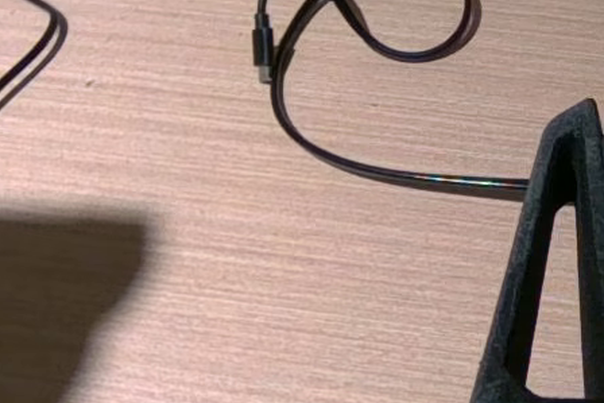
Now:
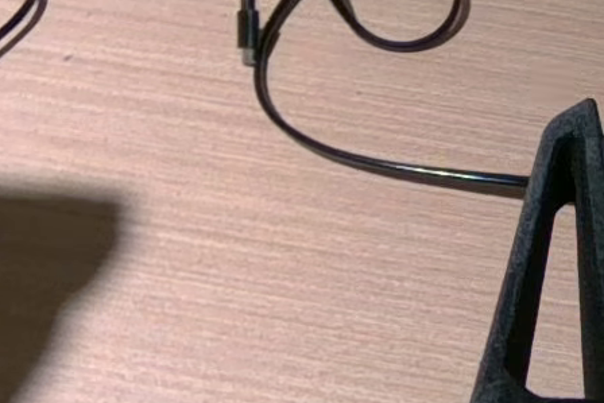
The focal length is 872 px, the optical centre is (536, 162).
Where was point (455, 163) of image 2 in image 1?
[471, 170]
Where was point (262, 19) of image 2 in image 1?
[276, 36]
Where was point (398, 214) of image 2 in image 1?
[417, 224]
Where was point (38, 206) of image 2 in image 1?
[66, 231]
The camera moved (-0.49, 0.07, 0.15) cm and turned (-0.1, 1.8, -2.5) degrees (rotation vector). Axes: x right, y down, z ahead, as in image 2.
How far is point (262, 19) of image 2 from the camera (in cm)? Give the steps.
Same point in image 1: (276, 36)
Lens distortion: small
Corrected for the turn = (276, 36) rotated by (0.1, -1.8, 2.5) degrees = (252, 21)
Parallax in x = 252 - 262 = -10 px
Pixels from centre = 252 - 536 = -284 px
Depth = (focal length · move right - pixels from centre · move ahead) / parallax = (872 · (-0.49) - (-284) · 0.15) / (-10) = (-427.28 - (-42.6)) / (-10) = -384.68 / (-10) = 38.5 cm
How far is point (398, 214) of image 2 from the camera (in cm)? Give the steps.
Same point in image 1: (417, 224)
Lens distortion: small
Corrected for the turn = (417, 224) rotated by (0.1, -1.8, 2.5) degrees = (386, 217)
Parallax in x = 386 - 398 = -12 px
Pixels from centre = 386 - 536 = -150 px
Depth = (focal length · move right - pixels from centre · move ahead) / parallax = (872 · (-0.49) - (-150) · 0.15) / (-12) = (-427.28 - (-22.5)) / (-12) = -404.78 / (-12) = 33.7 cm
